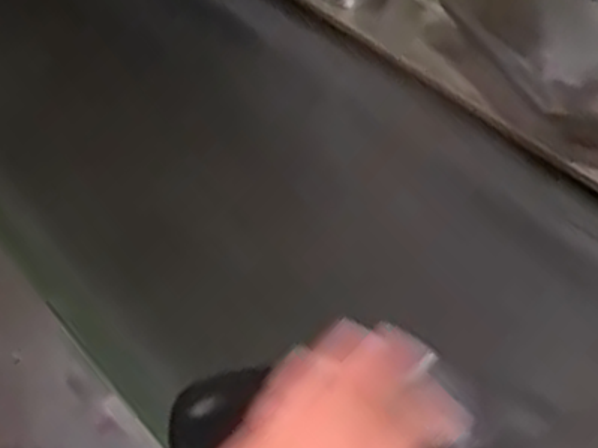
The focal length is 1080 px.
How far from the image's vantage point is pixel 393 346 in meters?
0.624

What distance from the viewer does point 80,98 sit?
1.816 m

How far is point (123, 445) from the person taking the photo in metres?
0.688

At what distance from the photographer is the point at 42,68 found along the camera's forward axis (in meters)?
1.758

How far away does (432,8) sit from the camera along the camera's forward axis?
1150mm

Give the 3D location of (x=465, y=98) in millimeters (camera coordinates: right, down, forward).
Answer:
(172, -132, 1148)

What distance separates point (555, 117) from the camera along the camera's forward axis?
100.4 cm

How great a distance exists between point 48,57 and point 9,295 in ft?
3.366

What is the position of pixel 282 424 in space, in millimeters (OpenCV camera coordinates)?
(-9, 106, 581)

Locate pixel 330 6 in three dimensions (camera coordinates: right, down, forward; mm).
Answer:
(36, -250, 1243)

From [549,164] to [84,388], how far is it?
585mm

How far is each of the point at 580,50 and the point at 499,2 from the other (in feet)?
0.320

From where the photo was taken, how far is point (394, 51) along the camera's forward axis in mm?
1173

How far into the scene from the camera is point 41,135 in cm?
180.9

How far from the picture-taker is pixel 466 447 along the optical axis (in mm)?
638
